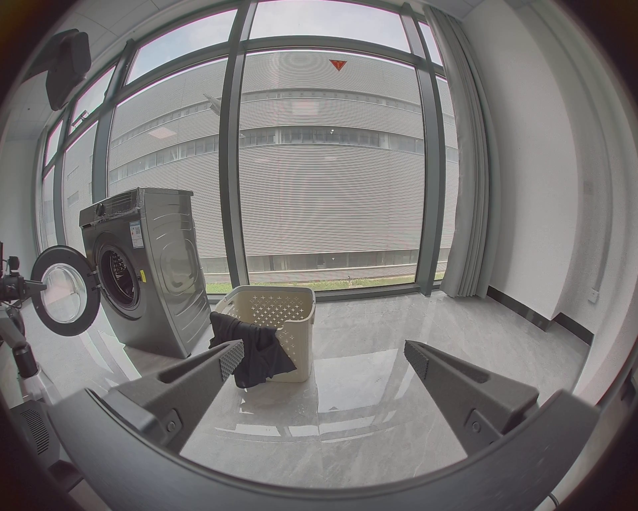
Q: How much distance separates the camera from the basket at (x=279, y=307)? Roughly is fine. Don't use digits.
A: seventy-nine centimetres
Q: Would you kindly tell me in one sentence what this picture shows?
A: The picture shows a wide-angle view from a gripper of a bright room with an open washing machine and a laundry basket by large windows.
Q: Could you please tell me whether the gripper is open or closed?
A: The gripper is open.
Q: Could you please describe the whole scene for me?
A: A grey front-loading washing machine stands with its round door open beside a pale plastic laundry basket that has a dark cloth draped over its edge. They are on a shiny grey tiled floor in front of tall windows, with a grey curtain and a white wall to the right. Outside the windows there is a large building with horizontal lines across its front.
